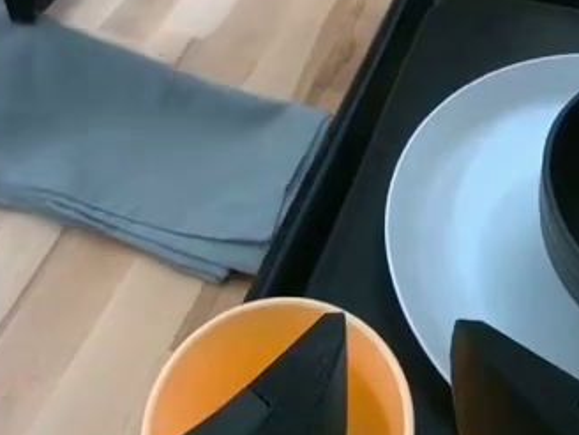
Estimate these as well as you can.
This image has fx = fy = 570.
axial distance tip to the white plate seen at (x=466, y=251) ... 0.191 meters
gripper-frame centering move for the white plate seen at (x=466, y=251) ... right by 0.053 meters, down by 0.057 meters
